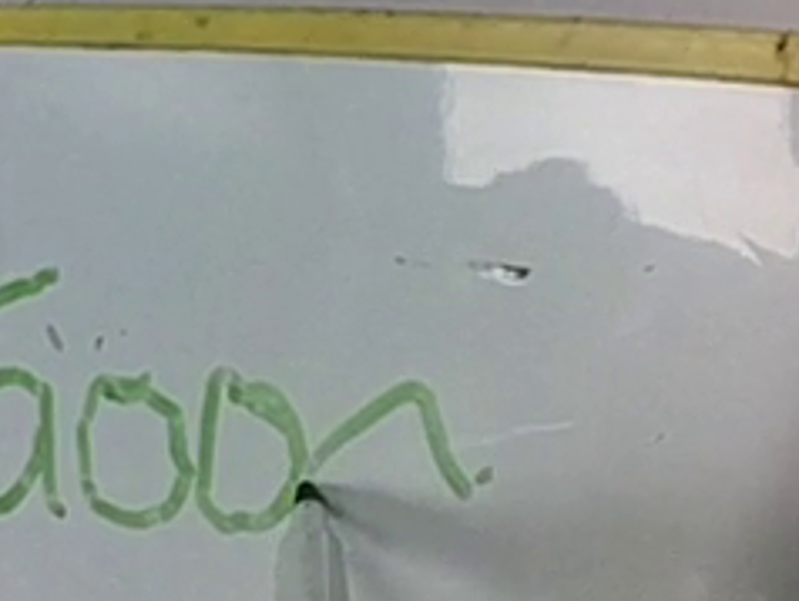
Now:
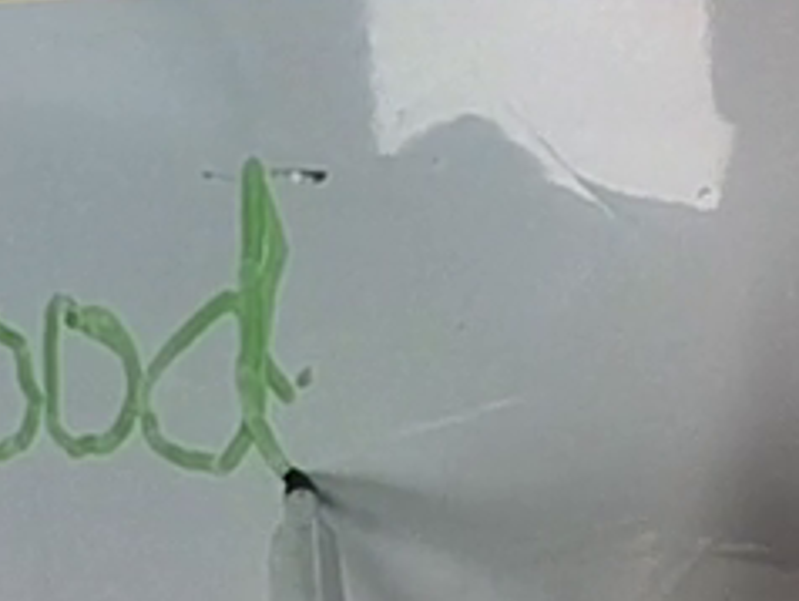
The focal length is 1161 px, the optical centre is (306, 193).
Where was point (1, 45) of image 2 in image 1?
[178, 102]
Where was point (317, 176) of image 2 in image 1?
[515, 269]
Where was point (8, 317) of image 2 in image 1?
[163, 384]
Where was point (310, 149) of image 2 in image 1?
[510, 240]
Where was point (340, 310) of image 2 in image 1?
[527, 407]
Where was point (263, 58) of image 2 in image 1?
[467, 142]
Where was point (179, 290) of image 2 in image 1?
[355, 373]
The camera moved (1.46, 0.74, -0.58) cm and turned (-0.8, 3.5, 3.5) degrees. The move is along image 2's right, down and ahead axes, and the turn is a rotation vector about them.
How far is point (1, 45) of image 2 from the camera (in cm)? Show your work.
Match in image 1: (178, 102)
Lens distortion: too large to triangulate
Estimated depth ≈ 15.0 cm
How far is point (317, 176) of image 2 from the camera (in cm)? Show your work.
Match in image 1: (515, 269)
Lens distortion: small
Corrected for the turn = (515, 269) rotated by (0.8, -3.5, -3.5) degrees = (446, 242)
Disparity in x = 446 - 317 = 129 px
Pixels from centre = 446 - 306 = 140 px
Depth = (focal length × move right - pixels from centre × move ahead) / disparity = (1161 × 1.46 - 140 × (-0.58)) / 129 = (1695.06 - (-81.2)) / 129 = 1776.26 / 129 = 13.8 cm
